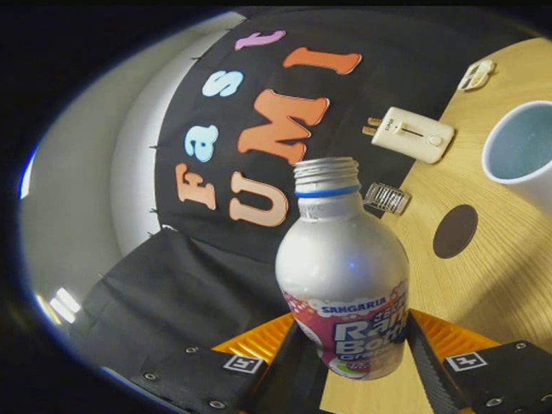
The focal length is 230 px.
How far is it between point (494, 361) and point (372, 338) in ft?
0.203

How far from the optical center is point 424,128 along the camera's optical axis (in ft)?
1.350

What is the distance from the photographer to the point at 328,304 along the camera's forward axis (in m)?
0.087

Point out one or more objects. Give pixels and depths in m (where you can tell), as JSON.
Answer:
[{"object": "dark round coaster", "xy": [455, 231]}, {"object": "wooden table", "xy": [526, 286]}, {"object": "white adapter", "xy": [412, 134], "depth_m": 0.430}, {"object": "juice bottle", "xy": [342, 265], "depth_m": 0.085}]

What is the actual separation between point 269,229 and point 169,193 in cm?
69.9

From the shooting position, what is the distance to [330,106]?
79.0 cm

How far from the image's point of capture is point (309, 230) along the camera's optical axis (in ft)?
0.323

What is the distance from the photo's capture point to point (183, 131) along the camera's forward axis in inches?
42.65

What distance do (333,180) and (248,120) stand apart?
956 mm

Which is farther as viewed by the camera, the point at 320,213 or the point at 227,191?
the point at 227,191

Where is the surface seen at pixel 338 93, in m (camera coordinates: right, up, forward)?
(0.193, 0.494, 0.749)

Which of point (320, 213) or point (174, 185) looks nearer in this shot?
point (320, 213)

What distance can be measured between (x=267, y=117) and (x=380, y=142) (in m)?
0.562

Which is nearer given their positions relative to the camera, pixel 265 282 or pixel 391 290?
pixel 391 290

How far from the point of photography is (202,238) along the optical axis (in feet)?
4.783

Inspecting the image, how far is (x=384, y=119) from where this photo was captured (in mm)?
450

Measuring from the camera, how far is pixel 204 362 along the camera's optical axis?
0.072m

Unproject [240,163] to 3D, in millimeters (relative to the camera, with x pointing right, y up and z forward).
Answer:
(-171, 228, 1063)
